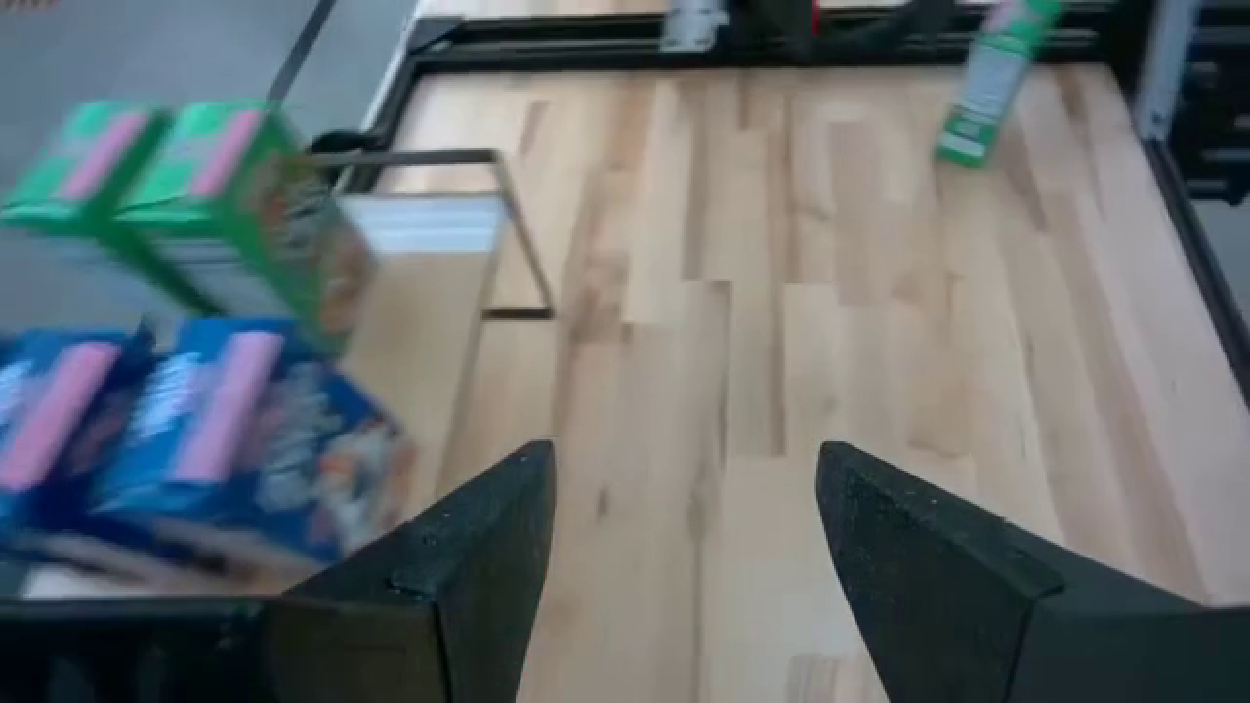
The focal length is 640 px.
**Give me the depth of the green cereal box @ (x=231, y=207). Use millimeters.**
272 mm

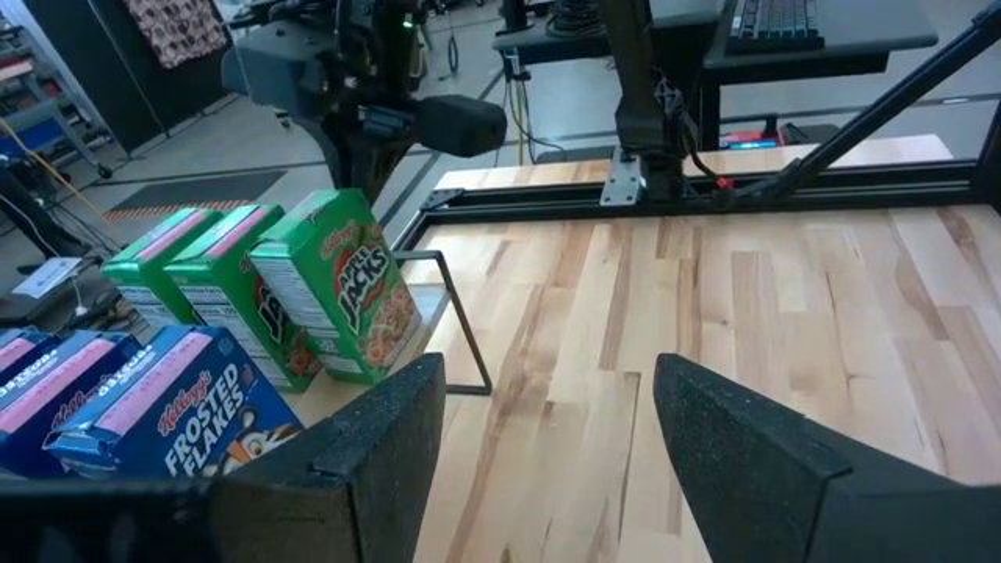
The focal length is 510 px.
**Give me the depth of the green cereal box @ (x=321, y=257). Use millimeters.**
311 mm

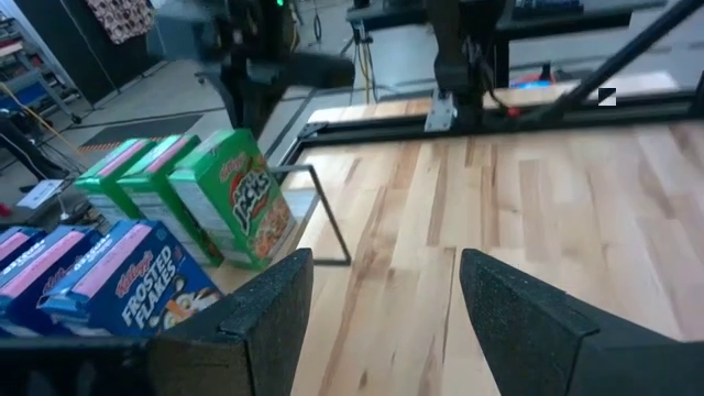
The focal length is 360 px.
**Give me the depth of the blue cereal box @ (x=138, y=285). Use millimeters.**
226 mm

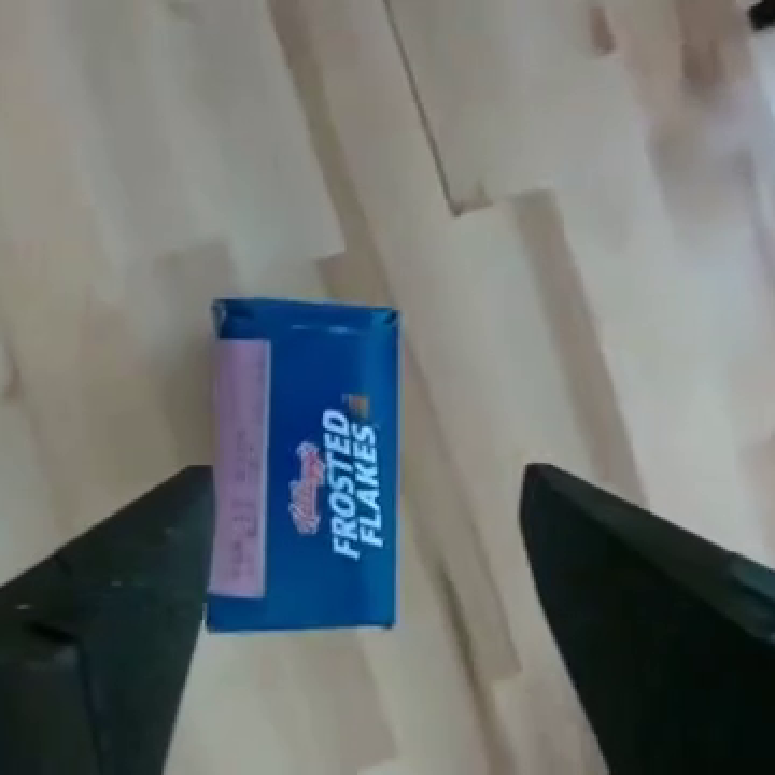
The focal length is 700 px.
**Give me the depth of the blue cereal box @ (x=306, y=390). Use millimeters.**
148 mm

